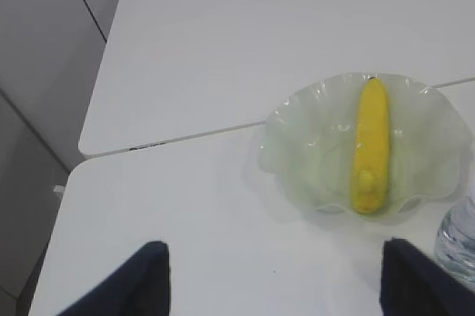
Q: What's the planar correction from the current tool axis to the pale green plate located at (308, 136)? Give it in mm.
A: right 46 mm; down 97 mm
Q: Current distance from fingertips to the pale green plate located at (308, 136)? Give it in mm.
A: 427 mm
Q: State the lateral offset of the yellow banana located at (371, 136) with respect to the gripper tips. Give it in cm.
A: right 11.0 cm
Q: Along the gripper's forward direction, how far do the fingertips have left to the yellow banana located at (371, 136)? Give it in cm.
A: 36.2 cm
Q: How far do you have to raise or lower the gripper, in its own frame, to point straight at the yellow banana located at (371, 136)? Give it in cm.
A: down 8.0 cm
